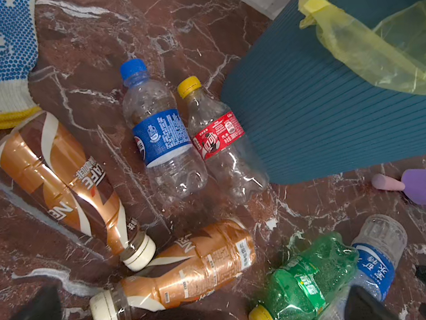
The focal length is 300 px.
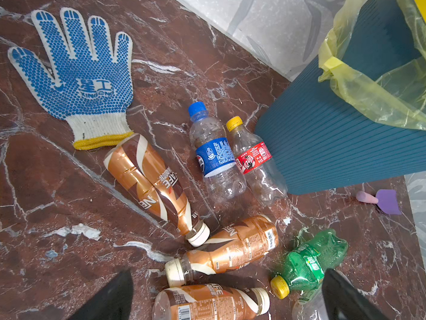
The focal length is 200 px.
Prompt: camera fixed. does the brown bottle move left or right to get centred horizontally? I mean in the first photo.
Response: right

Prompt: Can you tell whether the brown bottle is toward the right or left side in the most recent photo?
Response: left

